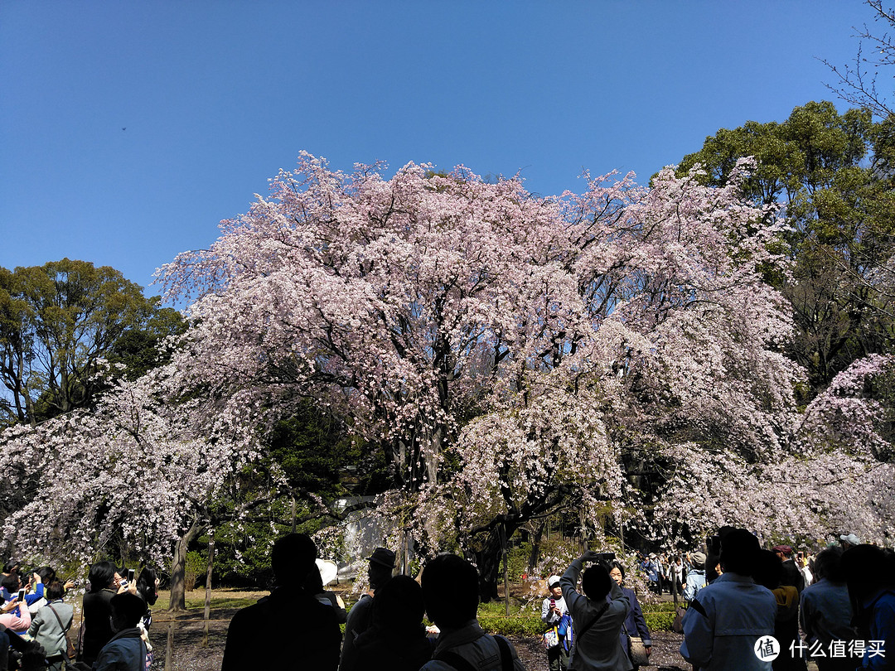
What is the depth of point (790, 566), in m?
4.270
